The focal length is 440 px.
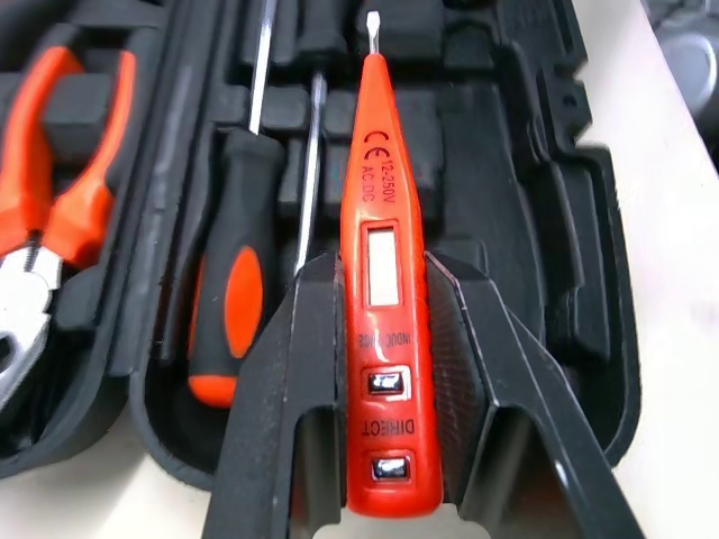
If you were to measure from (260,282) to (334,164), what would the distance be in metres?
0.051

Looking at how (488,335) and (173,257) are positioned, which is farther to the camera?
(173,257)

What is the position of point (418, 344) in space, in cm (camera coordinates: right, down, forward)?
(1.1, 1.4, 8.1)

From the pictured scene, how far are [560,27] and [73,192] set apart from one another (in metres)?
0.193

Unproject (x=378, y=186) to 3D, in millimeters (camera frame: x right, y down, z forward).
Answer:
(4, -18, 99)

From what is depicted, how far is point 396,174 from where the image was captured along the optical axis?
100 mm

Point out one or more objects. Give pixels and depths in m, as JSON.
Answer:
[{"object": "orange tester pen", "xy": [380, 180], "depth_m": 0.100}]

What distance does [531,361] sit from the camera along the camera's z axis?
0.062m

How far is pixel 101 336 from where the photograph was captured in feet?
0.396

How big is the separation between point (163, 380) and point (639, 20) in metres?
0.262

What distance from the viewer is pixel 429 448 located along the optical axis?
74 mm

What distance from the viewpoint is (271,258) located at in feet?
0.462

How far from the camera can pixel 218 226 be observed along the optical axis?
14.2 centimetres

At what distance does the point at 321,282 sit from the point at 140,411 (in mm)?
70

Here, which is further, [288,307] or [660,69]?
[660,69]

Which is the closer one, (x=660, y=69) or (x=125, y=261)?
(x=125, y=261)

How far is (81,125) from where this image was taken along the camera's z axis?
16.2 centimetres

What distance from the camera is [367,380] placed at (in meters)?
0.078
